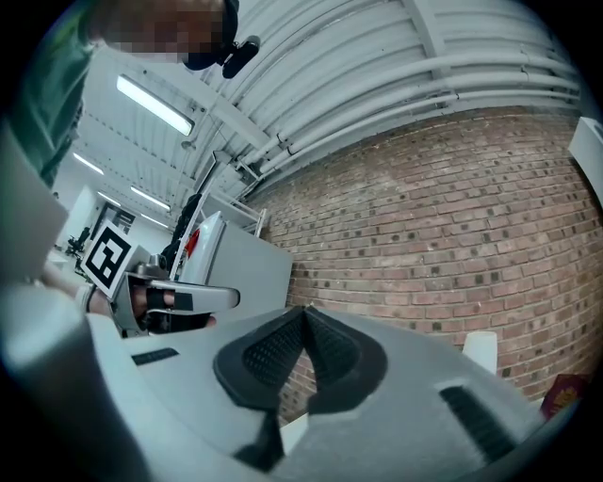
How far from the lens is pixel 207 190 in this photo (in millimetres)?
1012

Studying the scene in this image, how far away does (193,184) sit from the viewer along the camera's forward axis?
2.437 m

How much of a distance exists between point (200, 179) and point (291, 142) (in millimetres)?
1778

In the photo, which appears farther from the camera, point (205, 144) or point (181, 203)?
point (181, 203)

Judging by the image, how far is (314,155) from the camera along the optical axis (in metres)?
1.410

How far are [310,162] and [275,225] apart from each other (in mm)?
791

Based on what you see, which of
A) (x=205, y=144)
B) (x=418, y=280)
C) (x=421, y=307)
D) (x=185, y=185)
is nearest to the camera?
(x=421, y=307)

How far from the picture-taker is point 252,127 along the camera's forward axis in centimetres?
137.9

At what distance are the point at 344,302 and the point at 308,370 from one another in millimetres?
449

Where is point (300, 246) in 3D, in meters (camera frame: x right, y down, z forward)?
(-0.025, 0.066, 1.052)

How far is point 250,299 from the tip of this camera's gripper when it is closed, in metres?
0.656

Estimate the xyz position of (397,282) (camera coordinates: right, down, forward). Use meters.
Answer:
(0.429, 0.210, 0.570)

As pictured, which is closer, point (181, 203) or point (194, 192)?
point (194, 192)

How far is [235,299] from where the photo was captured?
0.523ft

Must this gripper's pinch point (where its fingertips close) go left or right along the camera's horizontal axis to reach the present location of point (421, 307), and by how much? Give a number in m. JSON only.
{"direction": "right", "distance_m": 0.504}

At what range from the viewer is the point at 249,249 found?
27.19 inches

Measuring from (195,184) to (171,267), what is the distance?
2215mm

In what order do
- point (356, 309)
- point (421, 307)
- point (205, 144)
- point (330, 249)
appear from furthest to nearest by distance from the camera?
1. point (205, 144)
2. point (330, 249)
3. point (356, 309)
4. point (421, 307)

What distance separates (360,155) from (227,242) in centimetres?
113.4

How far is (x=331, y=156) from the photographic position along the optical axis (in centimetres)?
126.7

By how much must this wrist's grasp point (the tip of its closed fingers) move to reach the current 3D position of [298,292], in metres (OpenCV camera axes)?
(-0.027, 0.307, 0.790)

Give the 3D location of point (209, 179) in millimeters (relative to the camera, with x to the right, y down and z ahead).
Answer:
(-1540, -953, 2008)

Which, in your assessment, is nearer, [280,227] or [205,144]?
[280,227]

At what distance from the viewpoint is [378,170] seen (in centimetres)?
86.2

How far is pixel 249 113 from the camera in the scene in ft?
4.211

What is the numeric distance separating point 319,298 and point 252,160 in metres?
1.579

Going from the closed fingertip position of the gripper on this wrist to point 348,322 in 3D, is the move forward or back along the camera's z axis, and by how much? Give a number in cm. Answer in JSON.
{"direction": "back", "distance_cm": 2.9}
